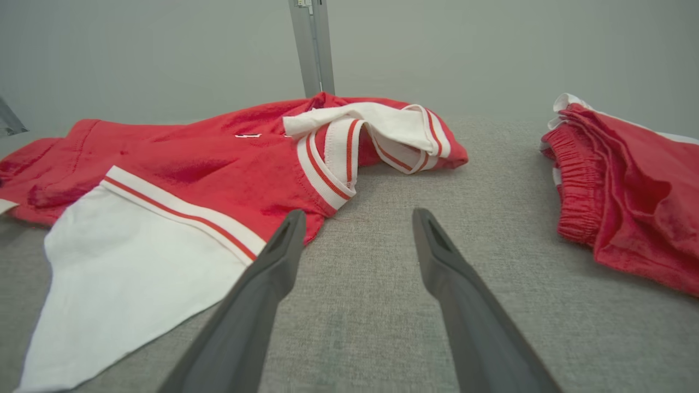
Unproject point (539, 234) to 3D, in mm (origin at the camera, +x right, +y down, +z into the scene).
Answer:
(128, 27, 178)

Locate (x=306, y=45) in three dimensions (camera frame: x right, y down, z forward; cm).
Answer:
(-9.3, -33.2, 58.9)

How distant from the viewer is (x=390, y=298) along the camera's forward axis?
0.493 feet

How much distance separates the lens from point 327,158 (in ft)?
0.615

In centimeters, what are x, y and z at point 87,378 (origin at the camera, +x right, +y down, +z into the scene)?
(-13.1, 9.2, 12.6)

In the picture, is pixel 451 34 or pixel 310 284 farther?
pixel 451 34

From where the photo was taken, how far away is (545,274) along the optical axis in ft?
0.513

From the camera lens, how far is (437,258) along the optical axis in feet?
0.264

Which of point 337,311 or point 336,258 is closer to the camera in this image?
point 337,311

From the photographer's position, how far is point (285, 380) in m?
0.124

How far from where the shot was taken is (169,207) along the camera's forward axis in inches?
7.98

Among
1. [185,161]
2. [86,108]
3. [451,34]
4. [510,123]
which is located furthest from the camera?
[86,108]

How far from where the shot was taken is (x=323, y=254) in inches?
6.85

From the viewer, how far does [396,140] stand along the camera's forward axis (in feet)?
0.666

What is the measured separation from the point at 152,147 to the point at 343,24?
1.618 ft

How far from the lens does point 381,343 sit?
0.134m

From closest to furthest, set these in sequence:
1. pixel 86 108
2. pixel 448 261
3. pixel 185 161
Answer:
pixel 448 261 < pixel 185 161 < pixel 86 108

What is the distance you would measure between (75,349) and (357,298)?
0.155m

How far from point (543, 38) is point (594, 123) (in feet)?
1.602

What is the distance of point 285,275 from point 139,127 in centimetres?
31.5

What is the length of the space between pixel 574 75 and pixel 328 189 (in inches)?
26.49

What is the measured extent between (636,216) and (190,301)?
251 mm

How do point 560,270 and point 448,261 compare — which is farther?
point 560,270
